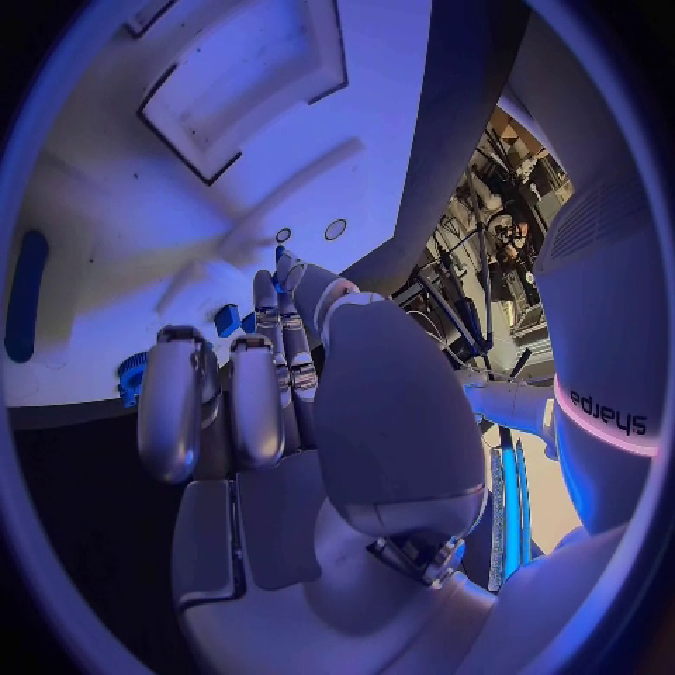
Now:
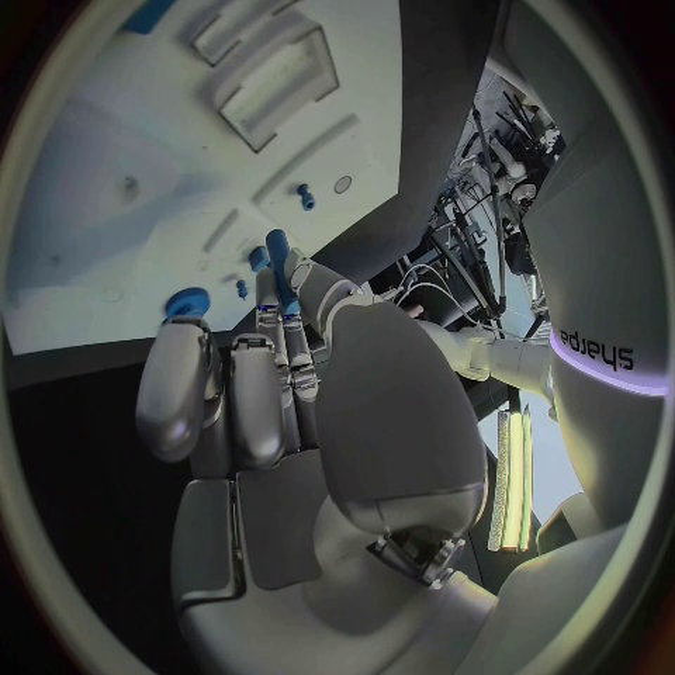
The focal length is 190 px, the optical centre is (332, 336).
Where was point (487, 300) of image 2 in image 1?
[474, 337]
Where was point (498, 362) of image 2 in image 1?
[491, 405]
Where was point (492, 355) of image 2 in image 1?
[485, 398]
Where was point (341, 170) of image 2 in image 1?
[334, 212]
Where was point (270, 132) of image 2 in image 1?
[233, 151]
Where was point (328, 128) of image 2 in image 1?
[322, 153]
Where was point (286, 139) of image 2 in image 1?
[256, 163]
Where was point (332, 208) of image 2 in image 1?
[321, 256]
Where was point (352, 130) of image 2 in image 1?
[354, 158]
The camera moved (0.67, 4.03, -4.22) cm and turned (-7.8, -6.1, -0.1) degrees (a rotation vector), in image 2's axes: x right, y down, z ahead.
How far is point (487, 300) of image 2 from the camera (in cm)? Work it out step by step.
In image 1: (474, 337)
Lens distortion: too large to triangulate
Depth ≈ 61.7 cm
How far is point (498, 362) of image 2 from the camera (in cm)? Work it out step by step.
In image 1: (491, 405)
Lens distortion: too large to triangulate
Depth ≈ 39.1 cm
